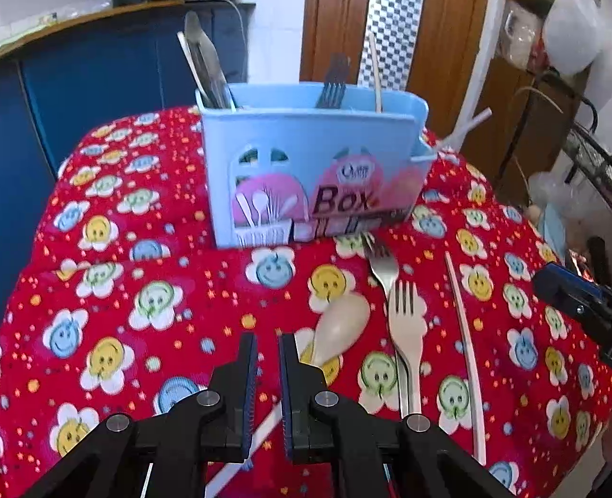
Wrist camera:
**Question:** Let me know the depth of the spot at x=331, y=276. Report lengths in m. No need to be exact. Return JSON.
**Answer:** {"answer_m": 0.21}

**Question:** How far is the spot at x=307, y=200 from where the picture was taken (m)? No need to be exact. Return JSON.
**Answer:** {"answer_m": 0.21}

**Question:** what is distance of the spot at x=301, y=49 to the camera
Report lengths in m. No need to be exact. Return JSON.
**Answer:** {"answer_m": 1.27}

